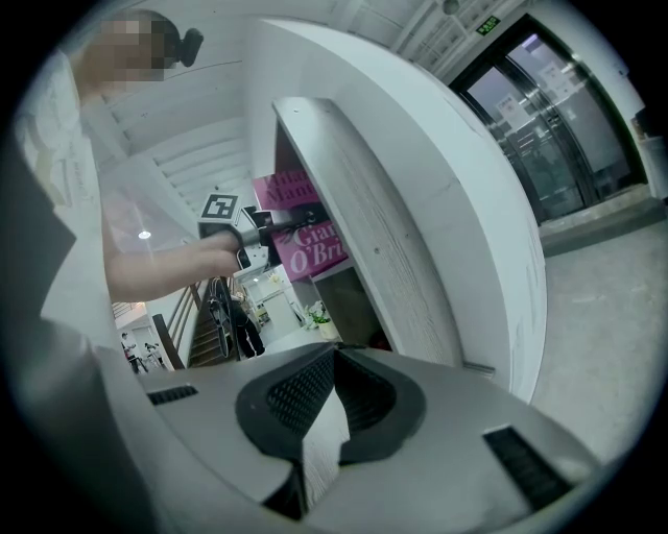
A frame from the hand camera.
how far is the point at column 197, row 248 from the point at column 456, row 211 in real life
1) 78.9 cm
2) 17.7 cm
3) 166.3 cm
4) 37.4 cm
4
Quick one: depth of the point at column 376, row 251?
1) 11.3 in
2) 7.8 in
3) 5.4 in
2
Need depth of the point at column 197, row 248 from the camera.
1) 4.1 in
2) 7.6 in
2
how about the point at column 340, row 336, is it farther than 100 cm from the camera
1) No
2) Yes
1
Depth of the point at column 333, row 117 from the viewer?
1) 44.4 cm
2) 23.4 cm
2
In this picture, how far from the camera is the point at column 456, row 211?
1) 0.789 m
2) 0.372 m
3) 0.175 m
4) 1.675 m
3
